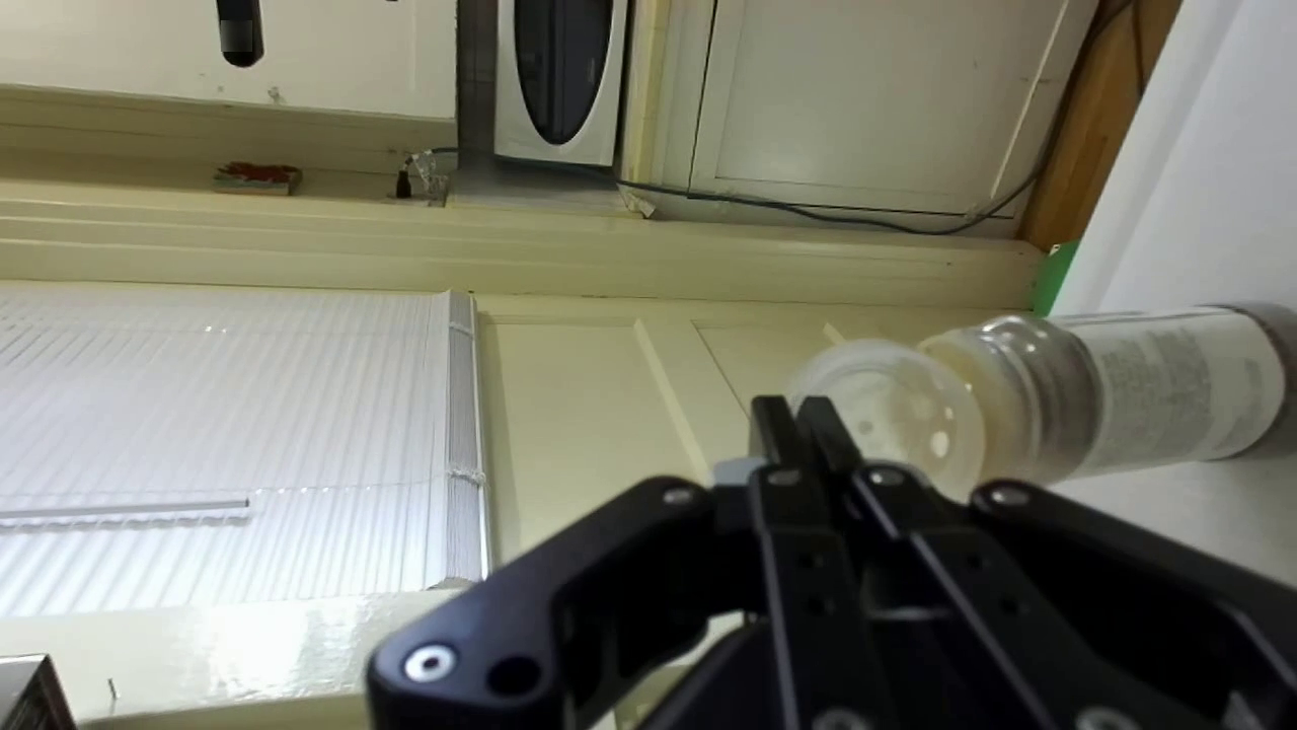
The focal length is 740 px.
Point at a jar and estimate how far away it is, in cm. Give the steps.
Location: (1164, 389)
Opposite edges: (1036, 317), (1059, 481)
Size in the image = √((1059 - 1036)² + (481 - 317)²) = 166 px
Physical size ≈ 4.3 cm
Distance from the camera = focal length · physical size / size in the image = 740 · 4.3 / 166 = 19.2 cm
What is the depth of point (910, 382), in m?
0.180
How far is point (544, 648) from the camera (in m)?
0.088
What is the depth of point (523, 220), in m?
1.440
